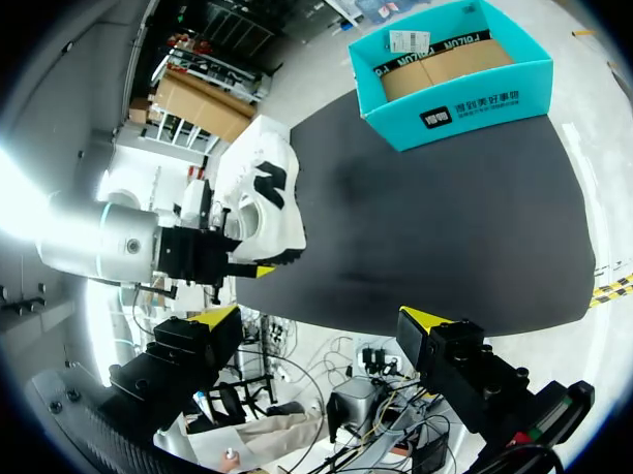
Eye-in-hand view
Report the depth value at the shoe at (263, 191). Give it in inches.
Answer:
13.9 in
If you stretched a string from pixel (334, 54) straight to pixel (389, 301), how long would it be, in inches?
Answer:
113.6 in
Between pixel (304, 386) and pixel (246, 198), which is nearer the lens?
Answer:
Pixel (246, 198)
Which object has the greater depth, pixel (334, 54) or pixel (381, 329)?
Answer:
Pixel (334, 54)
